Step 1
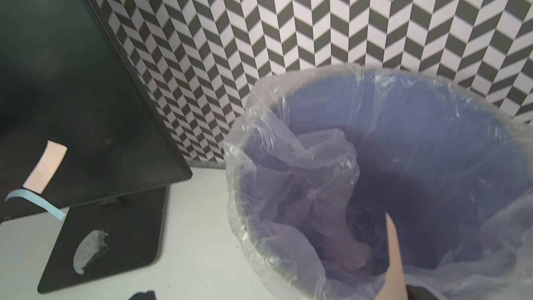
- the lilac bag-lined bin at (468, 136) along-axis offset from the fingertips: 16.9 cm
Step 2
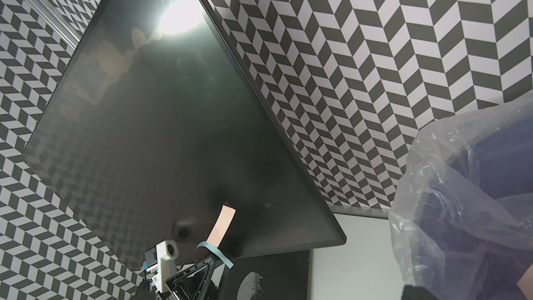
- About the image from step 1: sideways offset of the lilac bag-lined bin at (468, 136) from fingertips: 20.3 cm to the right
